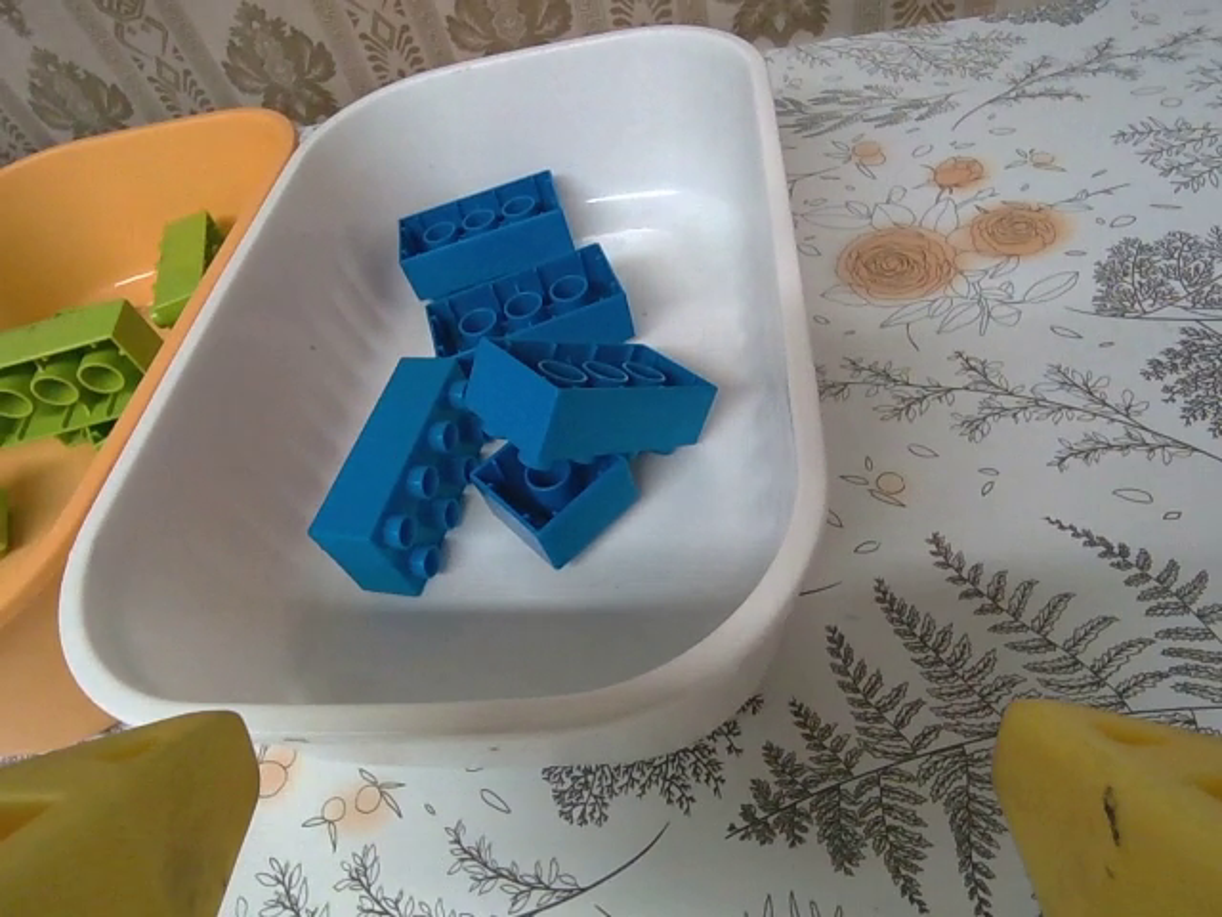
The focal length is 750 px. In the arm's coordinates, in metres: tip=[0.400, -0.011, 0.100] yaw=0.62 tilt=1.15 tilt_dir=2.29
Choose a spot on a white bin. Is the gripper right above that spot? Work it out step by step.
White bin: pixel (800, 478)
Spot straight below the gripper: (706, 877)
Gap right in the image ~ 0.030 m
Gap up in the image ~ 0.050 m
Image right, in the arm's axes = (cos(yaw), sin(yaw)) = (cos(0.62), sin(0.62)) = (0.814, 0.581)
Image up, in the arm's axes = (-sin(yaw), cos(yaw)) = (-0.581, 0.814)
Move = gap right * image right + gap up * image up = 0.030 * (0.814, 0.581) + 0.050 * (-0.581, 0.814) = (-0.005, 0.058) m
New position = tip + move = (0.400, -0.011) + (-0.005, 0.058) = (0.395, 0.047) m
Distance to move = sqrt((-0.005)**2 + 0.058**2) = 0.058 m
Lined up (within 0.02 m)? 0.058 >= 0.02, so no
